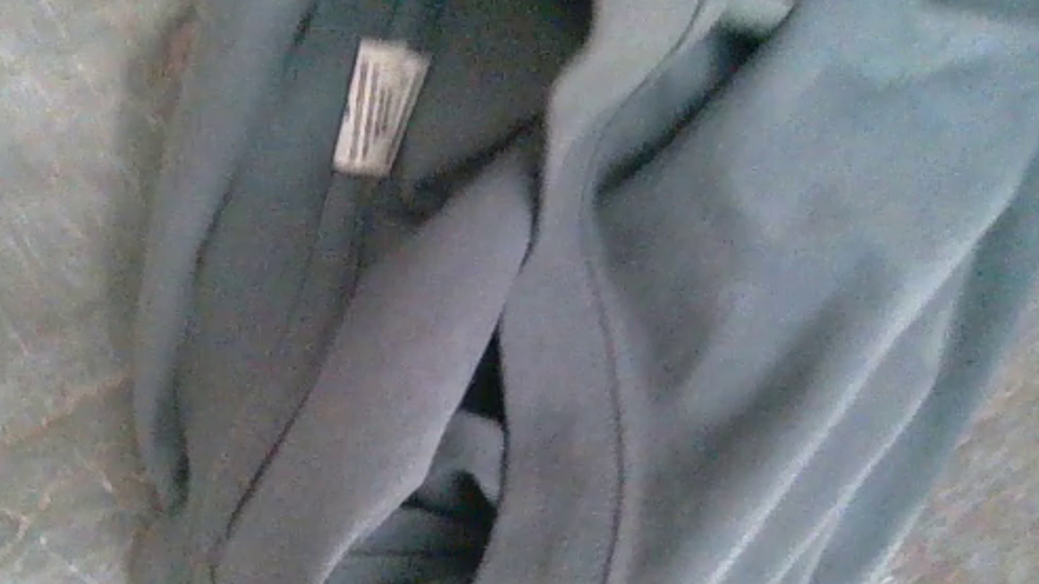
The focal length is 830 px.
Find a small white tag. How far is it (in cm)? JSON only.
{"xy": [390, 68], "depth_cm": 17.2}
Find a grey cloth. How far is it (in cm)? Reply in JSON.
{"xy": [428, 559], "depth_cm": 18.8}
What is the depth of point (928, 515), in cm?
33.9
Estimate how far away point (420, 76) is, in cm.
17.3
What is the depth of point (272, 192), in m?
0.175
